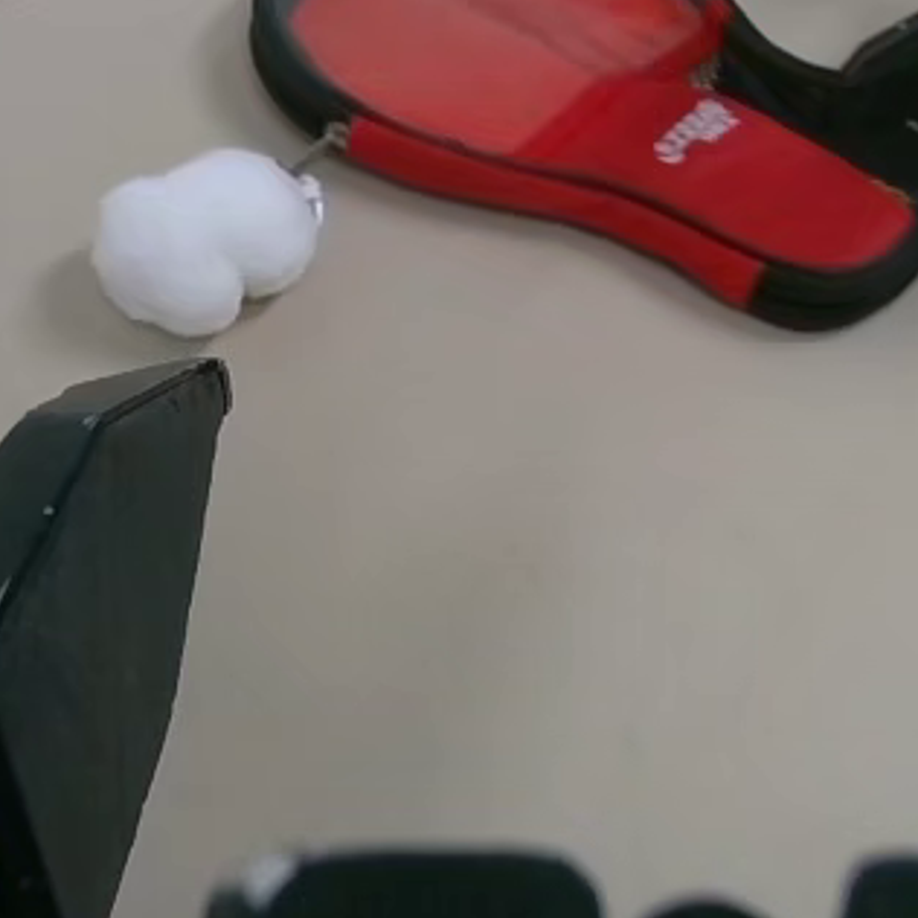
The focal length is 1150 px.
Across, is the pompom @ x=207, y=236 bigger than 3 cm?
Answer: Yep
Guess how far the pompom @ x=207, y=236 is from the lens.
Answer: 29.7 cm
